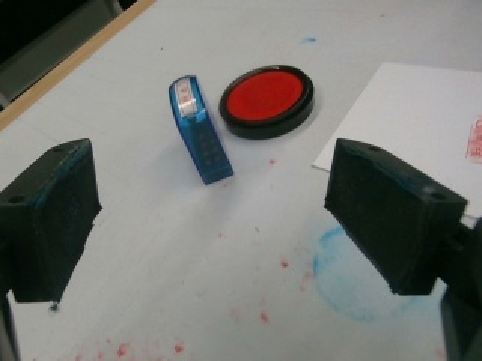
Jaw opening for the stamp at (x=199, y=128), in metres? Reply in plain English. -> To fit around the stamp at (x=199, y=128), the fingers should spread 0.019 m.
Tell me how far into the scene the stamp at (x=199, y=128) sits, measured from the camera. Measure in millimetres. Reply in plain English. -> From the viewpoint of this photo, the stamp at (x=199, y=128) is 189 mm away.
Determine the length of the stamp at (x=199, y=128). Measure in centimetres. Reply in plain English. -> The maximum extent of the stamp at (x=199, y=128) is roughly 6.8 cm.
